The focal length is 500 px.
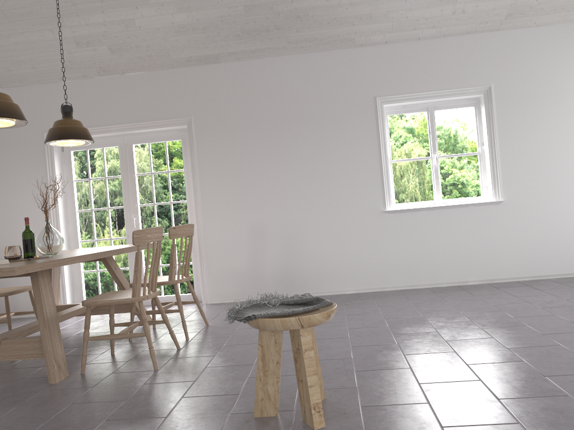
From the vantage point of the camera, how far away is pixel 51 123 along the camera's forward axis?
5.65 m

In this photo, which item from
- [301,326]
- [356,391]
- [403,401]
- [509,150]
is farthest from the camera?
[509,150]

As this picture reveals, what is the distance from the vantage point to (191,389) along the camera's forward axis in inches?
107

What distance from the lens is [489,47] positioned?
524 cm

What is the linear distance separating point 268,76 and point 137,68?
146 cm

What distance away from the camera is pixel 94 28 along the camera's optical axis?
5.08m

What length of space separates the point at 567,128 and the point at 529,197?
2.67 ft

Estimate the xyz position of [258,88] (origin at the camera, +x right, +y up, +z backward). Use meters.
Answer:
(-0.31, 1.39, -5.45)

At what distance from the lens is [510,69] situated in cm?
522

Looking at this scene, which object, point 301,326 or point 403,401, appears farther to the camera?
point 403,401

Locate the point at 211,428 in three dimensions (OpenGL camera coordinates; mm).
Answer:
(-330, -934, -2176)

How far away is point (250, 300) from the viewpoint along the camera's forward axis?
7.58 ft

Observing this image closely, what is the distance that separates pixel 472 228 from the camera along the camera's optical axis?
5.27 meters

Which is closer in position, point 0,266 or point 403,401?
point 403,401

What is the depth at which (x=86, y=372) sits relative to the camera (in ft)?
10.5

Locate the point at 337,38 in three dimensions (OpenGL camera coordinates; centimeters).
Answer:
(54, 187, -525)

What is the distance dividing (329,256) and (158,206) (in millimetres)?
2054

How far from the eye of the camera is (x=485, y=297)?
14.9ft

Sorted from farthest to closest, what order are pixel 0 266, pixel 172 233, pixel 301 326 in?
pixel 172 233
pixel 0 266
pixel 301 326

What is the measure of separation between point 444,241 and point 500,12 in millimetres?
2402

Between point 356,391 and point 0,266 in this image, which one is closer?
point 356,391

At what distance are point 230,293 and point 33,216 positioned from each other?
2428mm

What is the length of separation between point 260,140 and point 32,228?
9.19 feet
